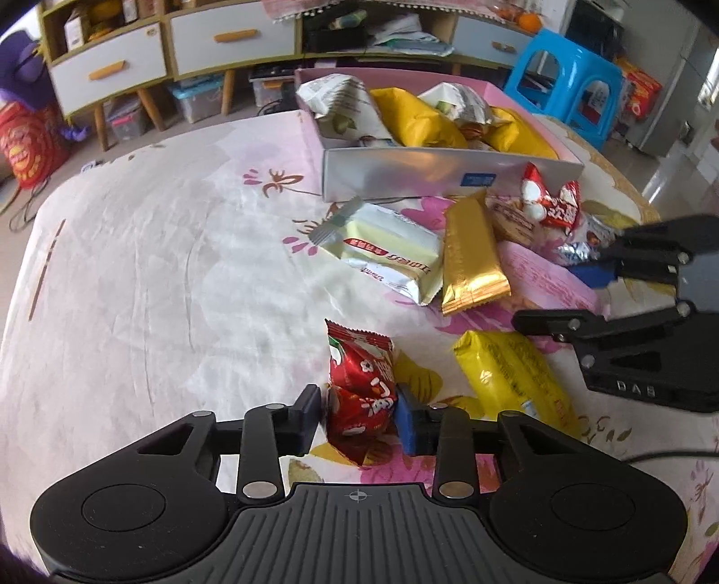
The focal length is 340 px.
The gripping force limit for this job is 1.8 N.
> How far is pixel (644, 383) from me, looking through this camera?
Seen from the camera, pixel (644, 383) lies at a depth of 9.9 centimetres.
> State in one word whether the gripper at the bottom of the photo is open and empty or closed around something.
Closed
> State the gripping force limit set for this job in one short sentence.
The gripping force limit is 1.8 N.
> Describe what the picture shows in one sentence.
A black gripper holds a small red packet over a floral-covered table with other wrapped snacks and a pink-and-silver box, while a second black gripper reaches in from the right.
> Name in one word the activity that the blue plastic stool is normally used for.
Sitting
